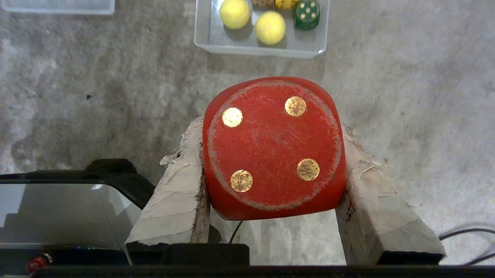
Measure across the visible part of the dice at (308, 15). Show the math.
Physical size ~ 5.2 cm
Edges: (294, 15), (319, 15)
Size in the image = 319 - 294 = 25 px
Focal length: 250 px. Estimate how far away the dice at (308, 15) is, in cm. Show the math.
Distance = focal length * physical size / size in the image = 250 * 5.2 / 25 = 52.0 cm
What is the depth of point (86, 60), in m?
0.596
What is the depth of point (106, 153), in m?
0.609
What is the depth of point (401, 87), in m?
0.562
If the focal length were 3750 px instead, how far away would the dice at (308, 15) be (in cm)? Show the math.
Distance = focal length * physical size / size in the image = 3750 * 5.2 / 25 = 780.0 cm
